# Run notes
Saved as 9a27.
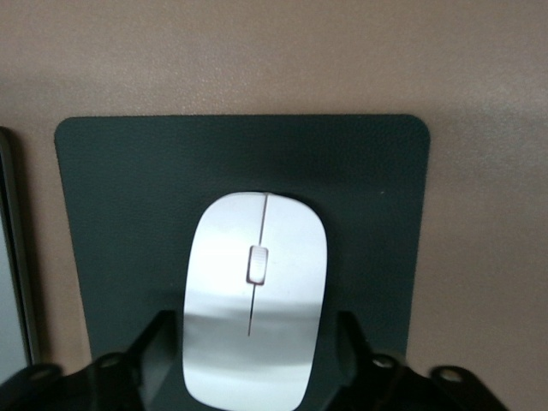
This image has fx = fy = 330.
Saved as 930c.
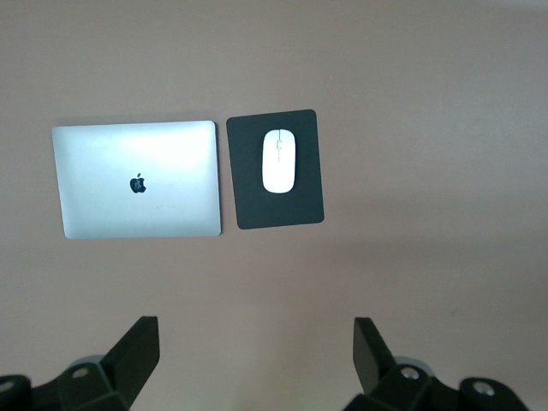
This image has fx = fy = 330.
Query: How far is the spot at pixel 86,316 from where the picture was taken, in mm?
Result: 661 mm
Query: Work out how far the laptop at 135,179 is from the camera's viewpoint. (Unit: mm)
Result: 613 mm
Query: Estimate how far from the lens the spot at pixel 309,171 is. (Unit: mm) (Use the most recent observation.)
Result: 613 mm
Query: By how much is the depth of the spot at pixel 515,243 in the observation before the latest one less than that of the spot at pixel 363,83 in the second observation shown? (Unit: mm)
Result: 443 mm
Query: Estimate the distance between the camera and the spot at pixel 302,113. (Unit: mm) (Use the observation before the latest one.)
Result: 138 mm
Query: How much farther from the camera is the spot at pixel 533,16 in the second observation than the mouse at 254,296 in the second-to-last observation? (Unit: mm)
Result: 434 mm
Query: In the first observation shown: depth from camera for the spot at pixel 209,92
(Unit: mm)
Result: 137 mm
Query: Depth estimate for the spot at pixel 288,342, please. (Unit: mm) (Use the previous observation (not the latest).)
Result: 144 mm
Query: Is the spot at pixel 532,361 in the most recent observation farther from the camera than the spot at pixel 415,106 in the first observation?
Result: Yep
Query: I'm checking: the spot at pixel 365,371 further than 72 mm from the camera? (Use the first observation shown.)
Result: Yep
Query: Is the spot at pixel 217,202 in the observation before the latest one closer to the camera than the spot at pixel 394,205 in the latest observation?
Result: Yep
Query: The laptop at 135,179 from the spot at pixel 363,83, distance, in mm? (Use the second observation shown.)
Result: 450 mm
